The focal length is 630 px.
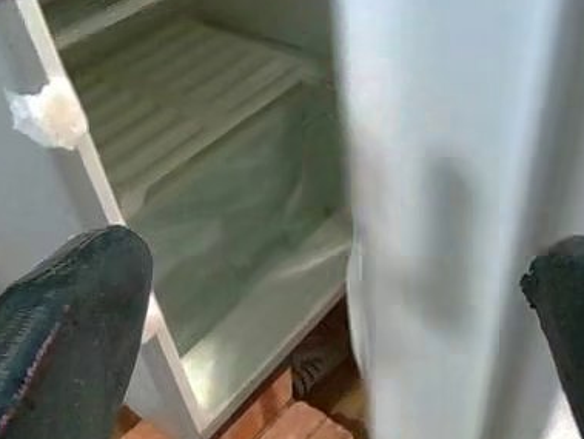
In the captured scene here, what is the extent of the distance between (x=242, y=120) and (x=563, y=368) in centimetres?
59.4

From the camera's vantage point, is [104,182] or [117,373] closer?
[117,373]

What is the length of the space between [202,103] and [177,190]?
13.5 centimetres

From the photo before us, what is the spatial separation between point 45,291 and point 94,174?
355 mm

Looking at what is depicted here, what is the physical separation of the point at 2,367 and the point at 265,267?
724 mm

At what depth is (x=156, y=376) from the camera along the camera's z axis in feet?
1.99

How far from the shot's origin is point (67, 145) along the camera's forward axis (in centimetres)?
39.7

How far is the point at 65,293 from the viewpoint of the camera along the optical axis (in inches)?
2.90

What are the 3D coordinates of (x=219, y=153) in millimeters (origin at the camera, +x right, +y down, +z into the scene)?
(-72, -67, 631)

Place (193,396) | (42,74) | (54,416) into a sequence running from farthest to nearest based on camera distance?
(193,396) → (42,74) → (54,416)

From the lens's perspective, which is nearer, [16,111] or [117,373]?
[117,373]

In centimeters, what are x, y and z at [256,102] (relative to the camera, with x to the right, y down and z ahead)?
(-3.8, -12.9, 68.7)

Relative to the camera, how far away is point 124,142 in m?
0.65

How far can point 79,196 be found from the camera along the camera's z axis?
0.43 metres

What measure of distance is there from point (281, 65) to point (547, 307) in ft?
2.21

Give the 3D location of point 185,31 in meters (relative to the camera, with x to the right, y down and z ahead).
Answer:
(-0.139, -0.246, 0.821)

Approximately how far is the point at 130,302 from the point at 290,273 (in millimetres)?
714

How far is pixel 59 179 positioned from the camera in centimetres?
44.3

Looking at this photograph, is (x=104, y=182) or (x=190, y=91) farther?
(x=190, y=91)

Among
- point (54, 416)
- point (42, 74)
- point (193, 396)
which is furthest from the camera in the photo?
point (193, 396)

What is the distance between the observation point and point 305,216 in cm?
81.2

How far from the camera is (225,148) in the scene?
0.64 m

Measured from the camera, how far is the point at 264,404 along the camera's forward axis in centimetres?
74.6
